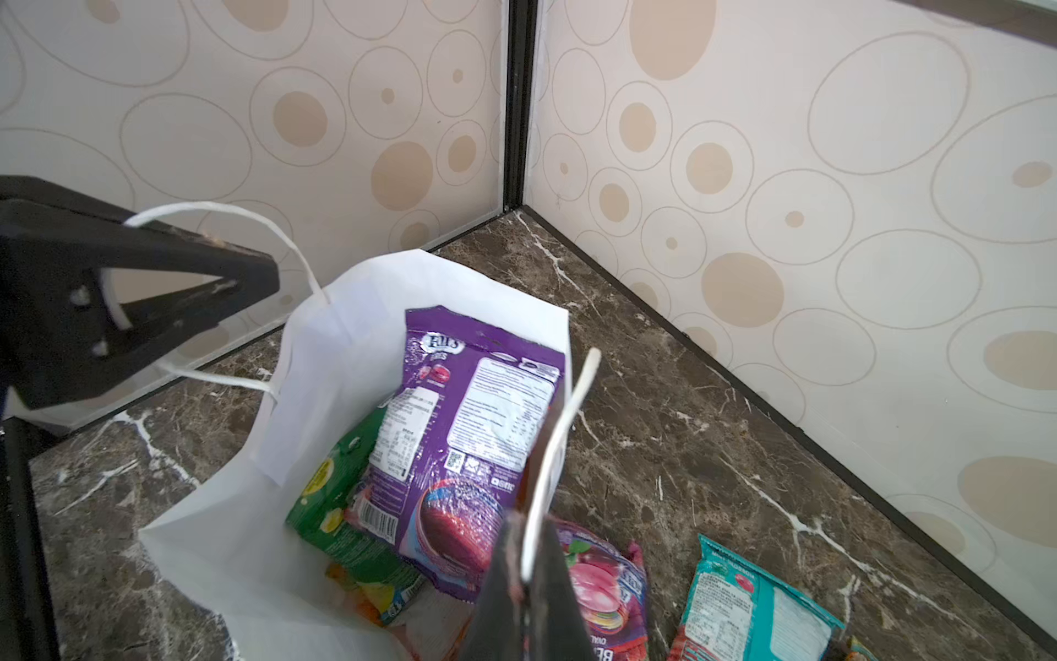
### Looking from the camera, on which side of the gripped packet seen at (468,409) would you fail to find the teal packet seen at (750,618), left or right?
Left.

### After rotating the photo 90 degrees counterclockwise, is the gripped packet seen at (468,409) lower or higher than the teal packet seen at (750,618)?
Lower.

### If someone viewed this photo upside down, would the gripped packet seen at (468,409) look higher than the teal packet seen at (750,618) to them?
No.

